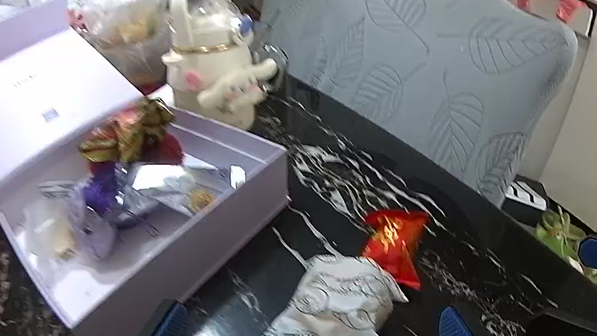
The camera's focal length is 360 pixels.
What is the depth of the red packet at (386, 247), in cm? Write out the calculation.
Physical size: about 4.0 cm
Edges: (365, 245), (416, 250)
Size in the image = sqrt((416 - 365)^2 + (250 - 245)^2) = 51 px
Distance from the camera = focal length * physical size / size in the image = 360 * 4.0 / 51 = 28.2 cm
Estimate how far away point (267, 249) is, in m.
0.290
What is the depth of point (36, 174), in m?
0.289
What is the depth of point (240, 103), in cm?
35.7
